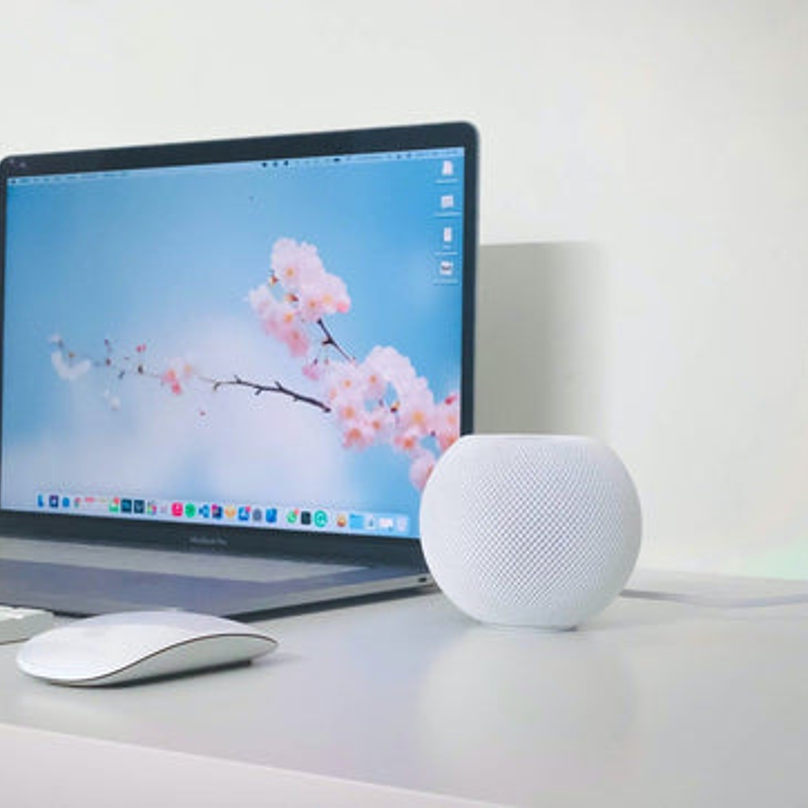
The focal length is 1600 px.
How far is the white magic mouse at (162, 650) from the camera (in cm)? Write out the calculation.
Endpoints: (22, 671), (265, 632)
True size ≈ 10.8 cm
Apparent size = sqrt((265 - 22)^2 + (671 - 632)^2) = 246 px
Depth = focal length * true size / apparent size = 1600 * 10.8 / 246 = 70.2 cm
